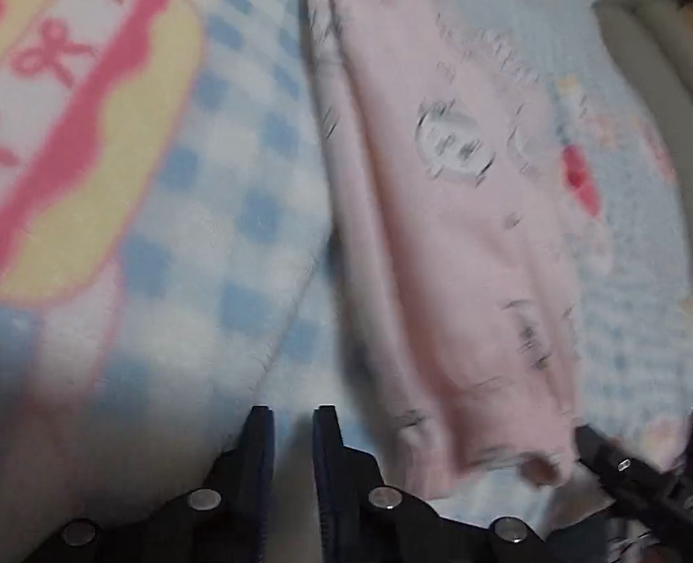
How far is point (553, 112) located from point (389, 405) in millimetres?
559

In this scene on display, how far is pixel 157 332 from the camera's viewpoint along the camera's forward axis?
0.278 ft

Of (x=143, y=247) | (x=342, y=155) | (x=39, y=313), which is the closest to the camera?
(x=39, y=313)

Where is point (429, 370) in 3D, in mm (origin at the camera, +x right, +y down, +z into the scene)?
(26, 27, 123)

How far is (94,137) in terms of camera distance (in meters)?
0.083

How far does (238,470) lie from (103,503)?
3.1cm

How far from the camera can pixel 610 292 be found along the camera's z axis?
14.51 inches

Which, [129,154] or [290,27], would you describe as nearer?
[129,154]

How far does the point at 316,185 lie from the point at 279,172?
1.6 cm

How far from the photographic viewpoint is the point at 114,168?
0.281 feet

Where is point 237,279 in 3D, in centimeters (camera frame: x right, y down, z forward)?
(-2.9, -0.1, 10.7)

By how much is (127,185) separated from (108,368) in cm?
4.4

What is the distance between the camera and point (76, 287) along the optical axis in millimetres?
72

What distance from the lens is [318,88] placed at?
6.01 inches

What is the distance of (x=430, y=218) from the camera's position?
0.447 ft

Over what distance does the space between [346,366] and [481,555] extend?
0.077 meters

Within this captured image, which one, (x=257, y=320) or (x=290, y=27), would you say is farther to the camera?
(x=290, y=27)

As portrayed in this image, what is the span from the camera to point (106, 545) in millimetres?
54

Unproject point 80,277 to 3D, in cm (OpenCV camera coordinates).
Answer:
(-5.5, -0.2, 7.3)

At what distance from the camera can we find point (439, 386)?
12.3 centimetres

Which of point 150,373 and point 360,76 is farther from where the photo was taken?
point 360,76

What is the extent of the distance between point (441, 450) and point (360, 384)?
0.034m

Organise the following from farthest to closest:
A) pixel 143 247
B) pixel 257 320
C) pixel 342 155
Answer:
pixel 342 155 → pixel 257 320 → pixel 143 247
